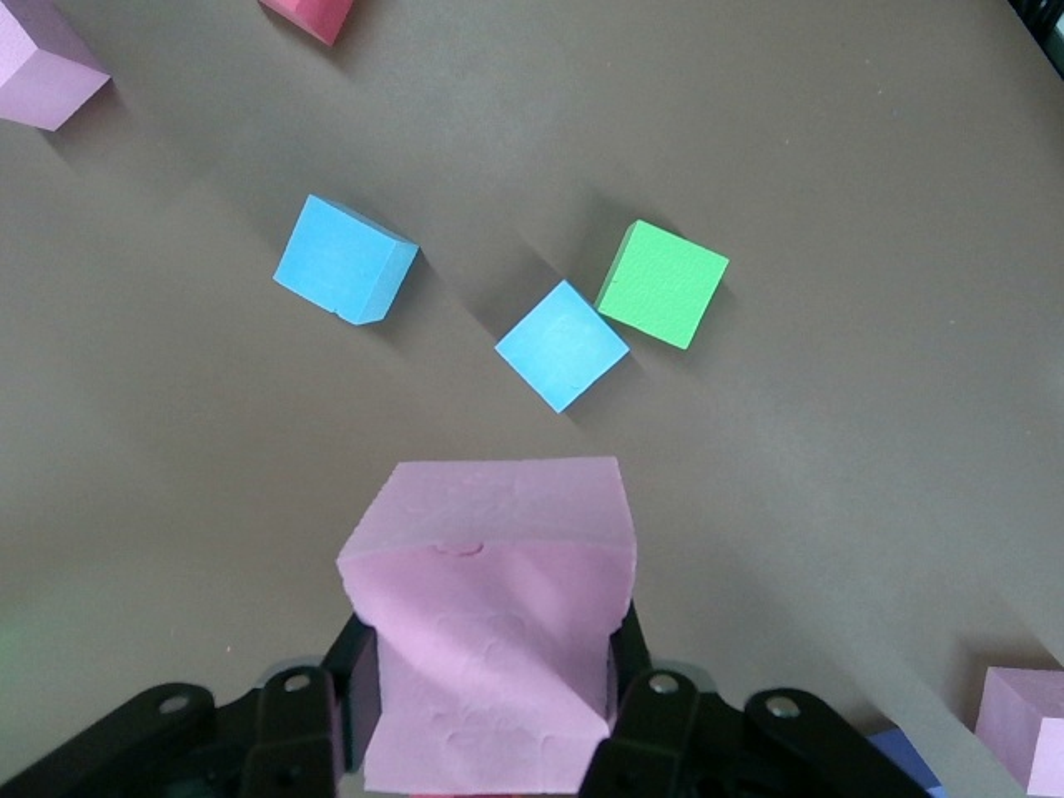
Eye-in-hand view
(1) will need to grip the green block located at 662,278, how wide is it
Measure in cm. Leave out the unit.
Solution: 6.1
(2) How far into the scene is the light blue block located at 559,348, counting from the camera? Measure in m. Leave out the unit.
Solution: 0.404
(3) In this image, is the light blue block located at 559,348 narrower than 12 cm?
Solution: yep
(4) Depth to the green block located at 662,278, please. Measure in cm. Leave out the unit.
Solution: 38.9
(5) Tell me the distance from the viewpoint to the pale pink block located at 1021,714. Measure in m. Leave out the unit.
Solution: 0.460
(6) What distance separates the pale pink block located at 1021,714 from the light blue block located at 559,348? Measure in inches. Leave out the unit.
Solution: 16.8
